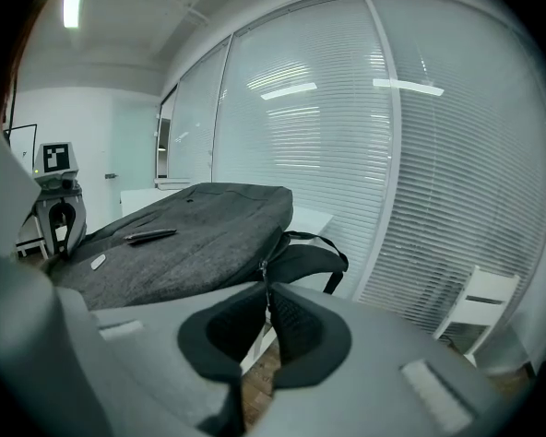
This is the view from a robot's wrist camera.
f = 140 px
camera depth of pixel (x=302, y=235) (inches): 12
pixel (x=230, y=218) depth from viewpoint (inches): 10
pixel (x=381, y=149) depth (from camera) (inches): 17
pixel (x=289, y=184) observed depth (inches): 27
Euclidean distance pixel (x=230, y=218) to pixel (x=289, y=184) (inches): 20
